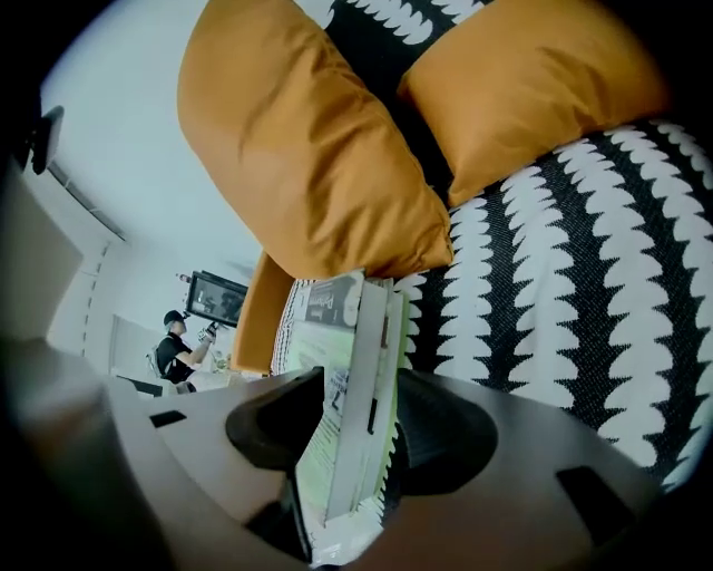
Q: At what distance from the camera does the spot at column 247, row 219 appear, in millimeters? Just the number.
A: 231
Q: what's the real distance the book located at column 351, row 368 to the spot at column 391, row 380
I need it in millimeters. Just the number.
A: 48
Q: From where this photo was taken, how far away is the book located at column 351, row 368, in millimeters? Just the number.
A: 113
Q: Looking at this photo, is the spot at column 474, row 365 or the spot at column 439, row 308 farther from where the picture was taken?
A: spot at column 439, row 308
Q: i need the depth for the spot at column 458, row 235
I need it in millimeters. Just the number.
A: 153
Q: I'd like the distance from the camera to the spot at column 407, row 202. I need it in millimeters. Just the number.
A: 139
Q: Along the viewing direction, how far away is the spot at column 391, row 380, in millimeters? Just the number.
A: 136
